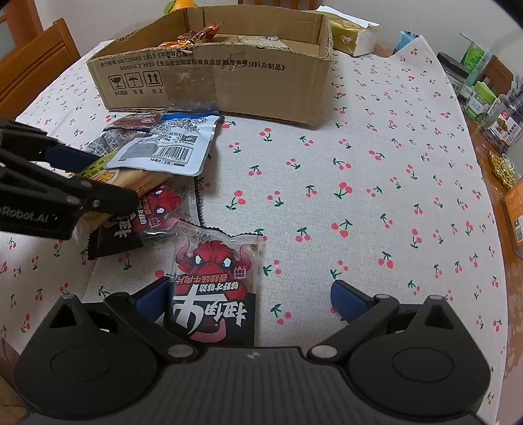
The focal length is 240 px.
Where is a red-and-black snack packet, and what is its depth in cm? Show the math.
Position in the image: (215, 266)
Edges: (171, 281), (256, 289)
Span in pixels = √((256 − 171)² + (289 − 281)²) = 85 px
Real span ≈ 4.9 cm
Distance from the camera = focal length × real span / span in pixels = 240 × 4.9 / 85 = 13.8 cm
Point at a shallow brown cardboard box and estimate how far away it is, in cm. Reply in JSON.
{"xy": [227, 76], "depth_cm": 18.5}
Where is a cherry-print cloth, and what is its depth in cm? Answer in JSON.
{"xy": [375, 198], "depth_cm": 18.7}
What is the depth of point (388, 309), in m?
0.08
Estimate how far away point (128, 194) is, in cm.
13.6
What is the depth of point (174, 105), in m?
0.22
